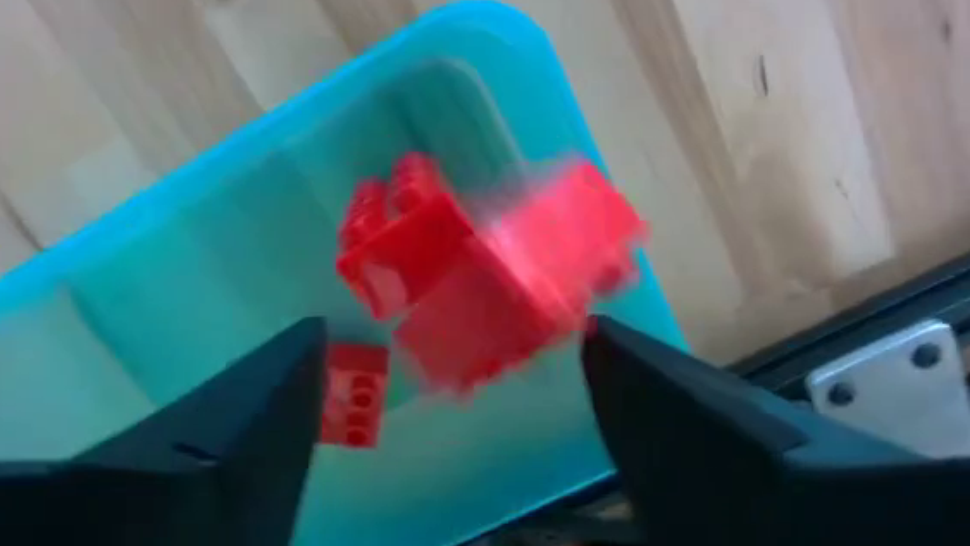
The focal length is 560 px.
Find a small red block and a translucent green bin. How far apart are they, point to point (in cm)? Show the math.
Small red block: pixel (355, 395), depth ≈ 19.9 cm
Translucent green bin: pixel (195, 333), depth ≈ 21.0 cm
Offset across the image ≈ 6.5 cm
Depth offset = 21.0 − 19.9 = 1.1 cm
Straight-line distance = √(offset across the image² + depth offset²) = √(6.5² + 1.1²) = 6.6 cm
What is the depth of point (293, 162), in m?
0.19
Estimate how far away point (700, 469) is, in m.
0.07
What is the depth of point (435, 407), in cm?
21.4
